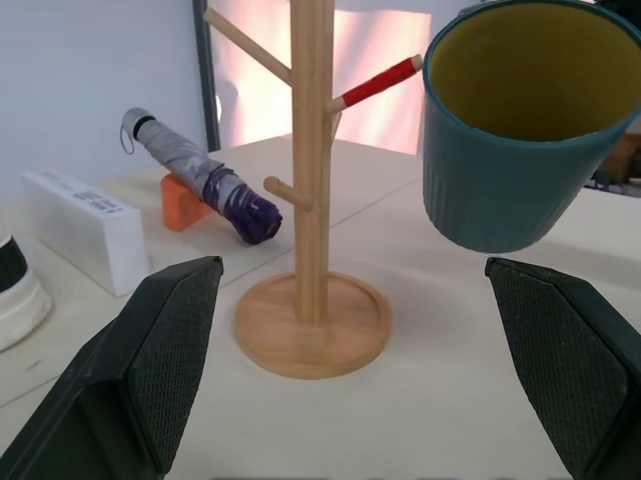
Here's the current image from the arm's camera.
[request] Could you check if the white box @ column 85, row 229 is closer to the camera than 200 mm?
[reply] no
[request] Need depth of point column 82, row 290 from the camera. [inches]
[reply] 14.5 in
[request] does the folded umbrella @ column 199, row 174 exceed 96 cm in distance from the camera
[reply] no
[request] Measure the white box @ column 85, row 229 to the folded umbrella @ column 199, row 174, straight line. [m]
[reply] 0.136 m
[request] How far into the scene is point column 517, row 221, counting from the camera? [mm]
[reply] 178 mm
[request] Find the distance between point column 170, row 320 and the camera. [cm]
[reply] 7.0 cm
